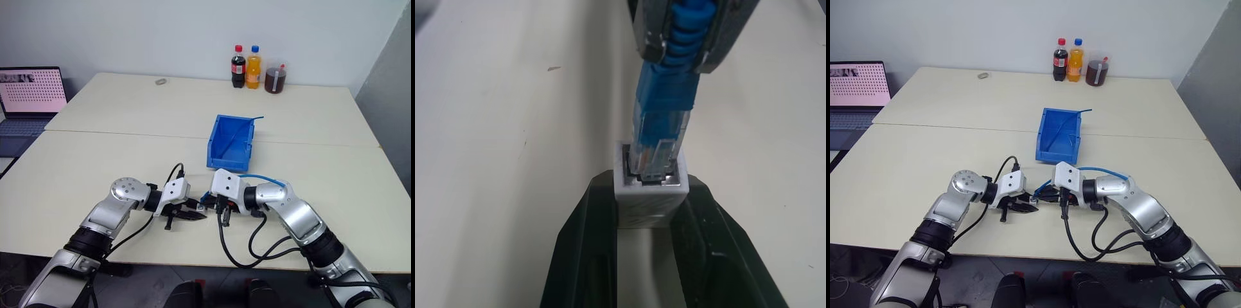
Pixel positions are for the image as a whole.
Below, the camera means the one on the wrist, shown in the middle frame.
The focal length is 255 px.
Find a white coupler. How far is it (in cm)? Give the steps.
Location: (651, 192)
Endpoints: (614, 184), (689, 184)
Size in the image = 689 - 614 = 75 px
Real size ~ 2.1 cm
Distance = focal length * real size / size in the image = 255 * 2.1 / 75 = 7.1 cm
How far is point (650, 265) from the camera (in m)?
0.09
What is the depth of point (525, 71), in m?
0.13
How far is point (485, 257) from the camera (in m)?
0.09
